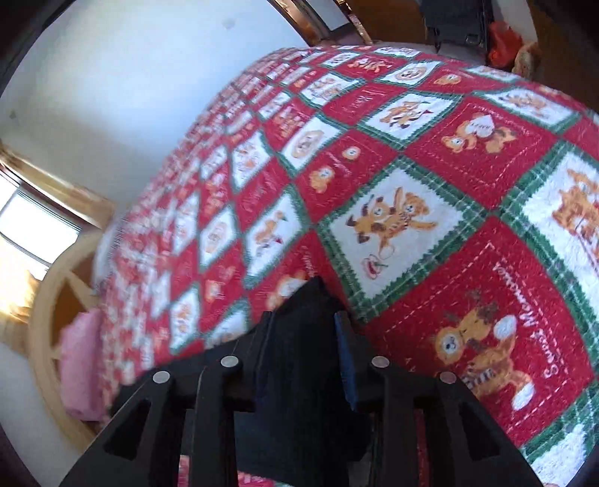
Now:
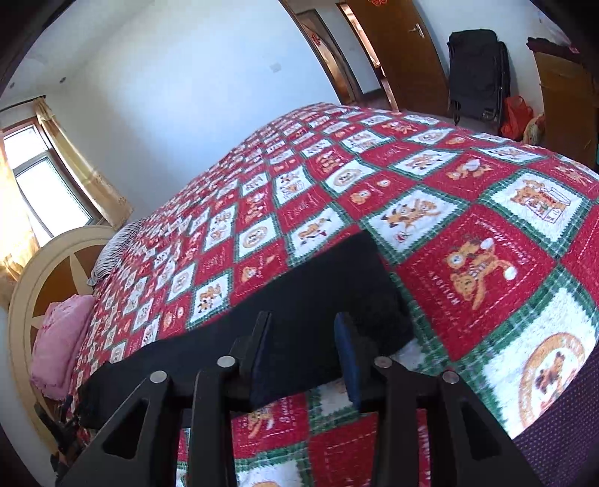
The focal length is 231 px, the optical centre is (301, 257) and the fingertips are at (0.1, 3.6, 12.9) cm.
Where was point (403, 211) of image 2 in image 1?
[377, 212]
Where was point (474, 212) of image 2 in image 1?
[492, 241]
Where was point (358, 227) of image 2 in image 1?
[317, 236]
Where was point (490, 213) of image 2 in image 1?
[521, 251]
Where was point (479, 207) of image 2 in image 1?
[501, 229]
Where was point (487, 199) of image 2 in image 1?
[515, 212]
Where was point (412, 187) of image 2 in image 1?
[391, 163]
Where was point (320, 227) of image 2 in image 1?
[276, 229]
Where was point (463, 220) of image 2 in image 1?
[472, 254]
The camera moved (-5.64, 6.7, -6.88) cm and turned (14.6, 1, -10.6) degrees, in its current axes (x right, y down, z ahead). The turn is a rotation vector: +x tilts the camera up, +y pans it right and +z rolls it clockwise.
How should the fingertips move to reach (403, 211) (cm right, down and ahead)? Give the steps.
In image 1: (377, 212)
Lens distortion: small
Corrected for the turn = (377, 212) rotated by (-14.6, -1, 10.6) degrees = (373, 285)
Shift in y = 285 - 211 = 74 px
Pixels from centre = 285 - 257 = 28 px
Depth = (focal length * move down - pixels from centre * move ahead) / shift = (231 * 6.7 - 28 * (-6.88)) / 74 = (1547.7 - (-192.64)) / 74 = 1740.34 / 74 = 23.5 cm
Right of the camera ≈ 11.3 cm
Down from the camera ≈ -5.1 cm
Offset = (right, down, depth) - fingertips = (11.3, -5.1, 23.5) - (0.1, 3.6, 12.9) = (11.2, -8.7, 10.6) cm
Is that point where the fingertips would close? no
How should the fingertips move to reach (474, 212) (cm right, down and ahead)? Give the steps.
In image 1: (492, 241)
Lens distortion: too large to triangulate
Estimated depth ≈ 15.2 cm
Right of the camera ≈ 14.6 cm
Down from the camera ≈ -3.8 cm
Offset = (right, down, depth) - fingertips = (14.6, -3.8, 15.2) - (0.1, 3.6, 12.9) = (14.5, -7.4, 2.3) cm
Is that point where the fingertips would close? no
